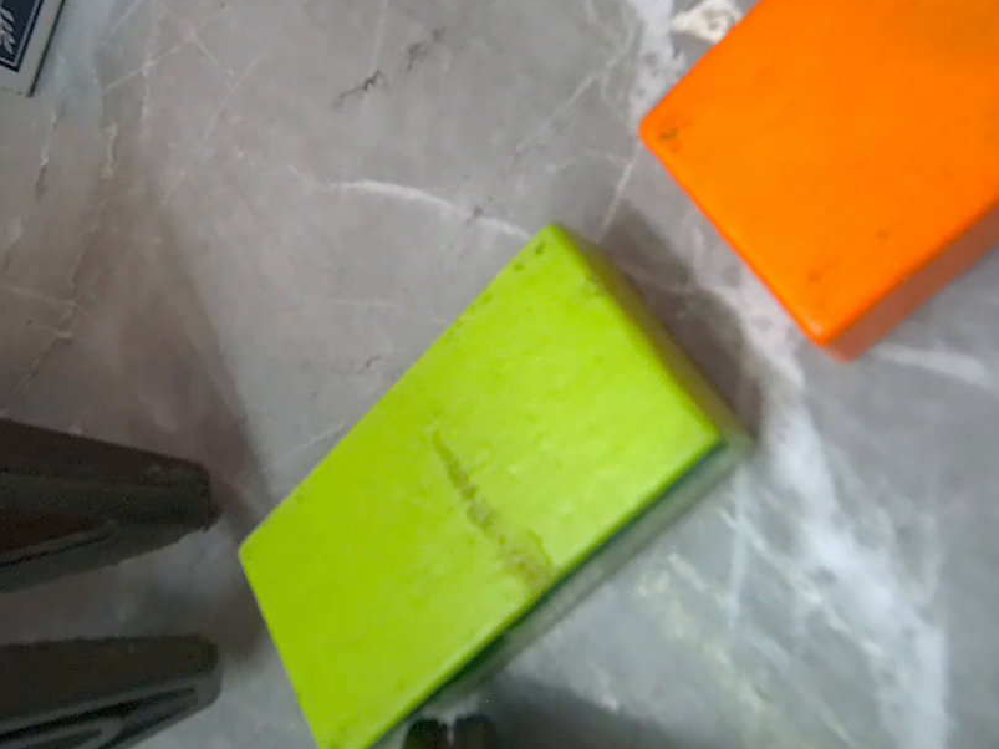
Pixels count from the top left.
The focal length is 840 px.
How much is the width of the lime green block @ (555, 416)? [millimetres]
It's about 28 mm across.
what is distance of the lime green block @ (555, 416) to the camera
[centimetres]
Somewhere near 8.7 cm.
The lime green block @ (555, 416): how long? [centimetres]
5.8 cm end to end.
